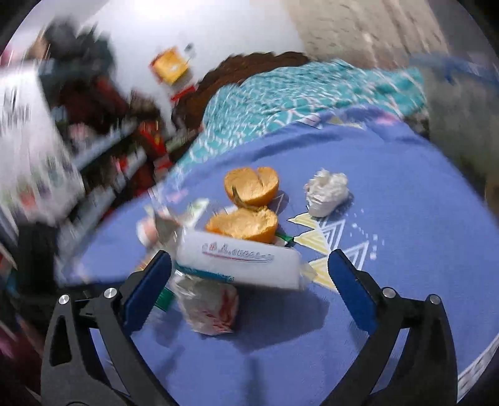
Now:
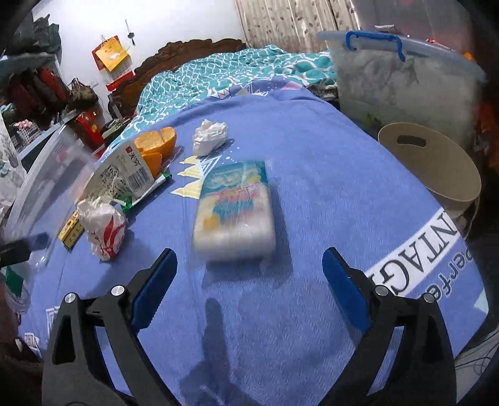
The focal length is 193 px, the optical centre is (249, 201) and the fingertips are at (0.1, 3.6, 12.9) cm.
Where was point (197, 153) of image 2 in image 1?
[315, 213]
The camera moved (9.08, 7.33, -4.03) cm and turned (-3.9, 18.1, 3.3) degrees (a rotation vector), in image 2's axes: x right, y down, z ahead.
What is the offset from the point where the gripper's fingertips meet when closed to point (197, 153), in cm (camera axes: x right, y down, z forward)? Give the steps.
Match in image 1: (315, 213)
Lens distortion: too large to triangulate
Depth by eye ≈ 29.6 cm
Right of the camera ≈ -8.4 cm
Down from the camera ≈ -7.7 cm
Offset = (right, down, depth) − fingertips = (-8.4, -7.7, 29.6) − (0.1, 3.6, 12.9) = (-8.5, -11.3, 16.7) cm
Would the fingertips close on that exact spot? no
